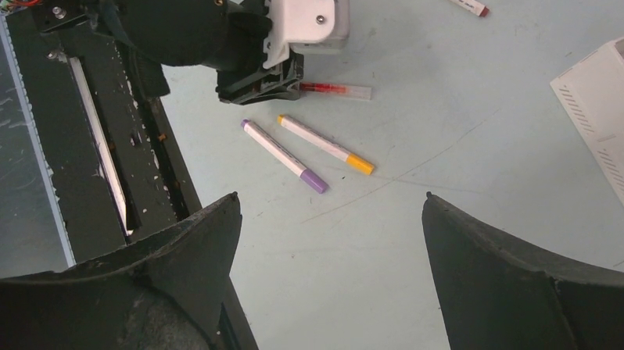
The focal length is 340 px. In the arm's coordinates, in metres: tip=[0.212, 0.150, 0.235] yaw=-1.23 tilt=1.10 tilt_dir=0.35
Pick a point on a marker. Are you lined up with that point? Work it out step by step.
Marker: pixel (288, 160)
Where the gripper would land if it went straight down: (337, 220)
Gap right in the image ≈ -0.053 m
Gap up in the image ≈ 0.066 m
Image right, in the arm's axes = (cos(yaw), sin(yaw)) = (cos(-1.23), sin(-1.23)) = (0.334, -0.942)
Image up, in the arm's axes = (-sin(yaw), cos(yaw)) = (0.942, 0.334)
Move = gap right × image right + gap up × image up = -0.053 × (0.334, -0.942) + 0.066 × (0.942, 0.334) = (0.044, 0.072) m
Target = tip + move = (0.212, 0.150) + (0.044, 0.072) = (0.256, 0.222) m
Distance to move = √(0.044² + 0.072²) = 0.084 m
Lined up (within 0.02 m)? 0.084 ≥ 0.02, so no
